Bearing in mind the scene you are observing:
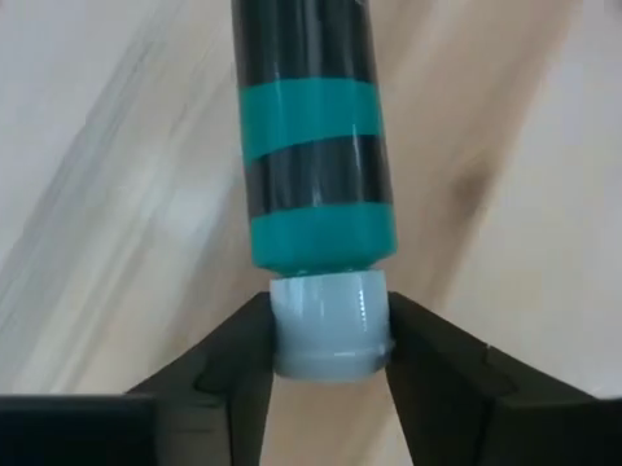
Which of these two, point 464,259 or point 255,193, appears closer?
point 255,193

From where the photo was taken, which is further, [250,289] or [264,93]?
[250,289]

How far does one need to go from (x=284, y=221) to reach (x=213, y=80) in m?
0.077

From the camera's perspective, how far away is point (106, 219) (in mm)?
130

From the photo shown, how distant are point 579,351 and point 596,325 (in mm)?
11

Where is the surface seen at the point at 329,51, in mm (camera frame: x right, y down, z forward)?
(4, -38, 88)

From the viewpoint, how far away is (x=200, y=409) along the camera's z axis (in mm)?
43

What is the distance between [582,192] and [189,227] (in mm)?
134

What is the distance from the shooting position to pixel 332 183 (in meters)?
0.084

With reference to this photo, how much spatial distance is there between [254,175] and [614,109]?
13.9 centimetres

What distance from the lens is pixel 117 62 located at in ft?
0.444

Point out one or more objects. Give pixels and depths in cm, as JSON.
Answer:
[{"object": "green paint bottle", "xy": [314, 130], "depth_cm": 8.5}]

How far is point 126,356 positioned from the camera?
0.126 meters

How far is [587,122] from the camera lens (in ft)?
0.494

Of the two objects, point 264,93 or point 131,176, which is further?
point 131,176

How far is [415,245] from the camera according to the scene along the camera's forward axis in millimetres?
139

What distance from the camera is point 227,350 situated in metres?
0.070

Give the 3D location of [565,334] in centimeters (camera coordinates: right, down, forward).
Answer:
(8.5, 3.4, 14.1)
